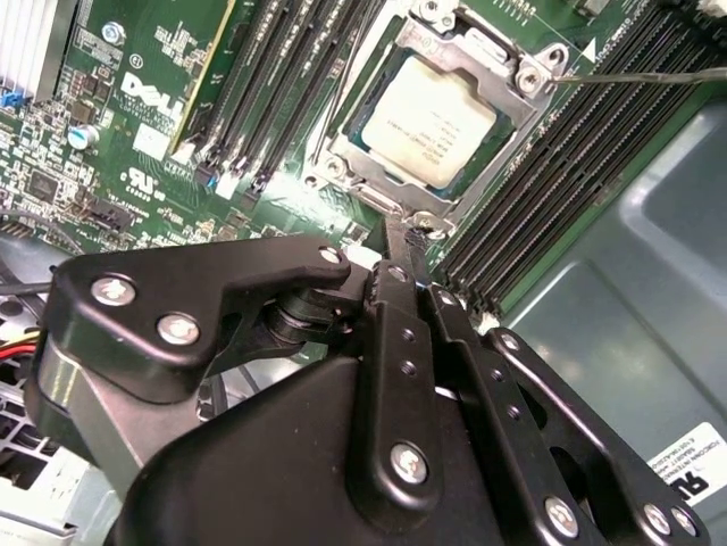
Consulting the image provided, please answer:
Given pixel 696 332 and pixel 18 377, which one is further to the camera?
pixel 18 377

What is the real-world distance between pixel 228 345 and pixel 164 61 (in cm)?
13.6

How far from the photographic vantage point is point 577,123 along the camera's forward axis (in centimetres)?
18.3

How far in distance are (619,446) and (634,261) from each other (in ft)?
0.341

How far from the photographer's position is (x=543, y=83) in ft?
0.568

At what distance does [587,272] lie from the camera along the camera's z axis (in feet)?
0.645

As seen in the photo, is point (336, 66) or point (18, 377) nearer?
point (336, 66)

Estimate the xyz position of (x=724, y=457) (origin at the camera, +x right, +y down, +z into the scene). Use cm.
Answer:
(9.6, 4.9, 11.7)

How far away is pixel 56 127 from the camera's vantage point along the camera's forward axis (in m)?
0.189

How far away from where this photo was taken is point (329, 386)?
0.079m

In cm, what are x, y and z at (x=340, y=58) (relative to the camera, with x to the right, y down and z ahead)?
(-0.8, -8.2, 17.3)

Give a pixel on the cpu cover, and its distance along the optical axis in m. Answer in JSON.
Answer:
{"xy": [483, 46], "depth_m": 0.165}

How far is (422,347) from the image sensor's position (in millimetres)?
92

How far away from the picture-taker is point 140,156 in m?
0.194

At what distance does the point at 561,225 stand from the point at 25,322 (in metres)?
0.286

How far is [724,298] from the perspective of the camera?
138mm

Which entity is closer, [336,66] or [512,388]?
[512,388]

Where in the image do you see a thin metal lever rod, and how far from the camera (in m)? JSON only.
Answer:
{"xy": [636, 77], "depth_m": 0.131}

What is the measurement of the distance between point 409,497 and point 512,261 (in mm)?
171
